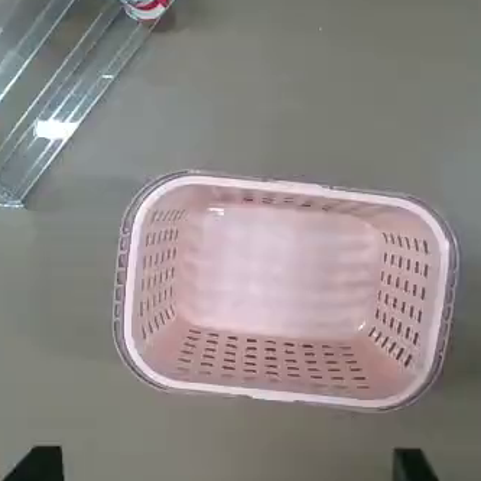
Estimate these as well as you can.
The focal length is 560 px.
Prompt: How far is the basket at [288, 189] from me, looking through this camera?
Response: 49 cm

Prompt: Estimate the sideways and vertical offset of the basket from the gripper's line of sight.
Response: 3 cm right, 8 cm up

